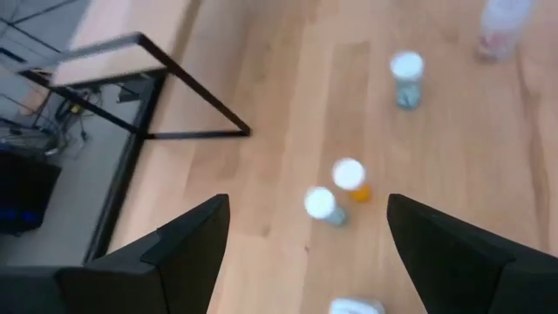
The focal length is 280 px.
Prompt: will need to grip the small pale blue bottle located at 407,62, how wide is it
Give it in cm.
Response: 2.3cm

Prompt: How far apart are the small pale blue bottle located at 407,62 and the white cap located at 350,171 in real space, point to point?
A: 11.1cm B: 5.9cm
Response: A

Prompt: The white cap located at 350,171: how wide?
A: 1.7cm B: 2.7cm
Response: B

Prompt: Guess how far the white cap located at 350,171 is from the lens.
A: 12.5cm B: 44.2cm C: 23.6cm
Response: C

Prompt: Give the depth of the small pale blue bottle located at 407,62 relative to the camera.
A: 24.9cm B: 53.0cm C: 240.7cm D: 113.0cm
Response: A

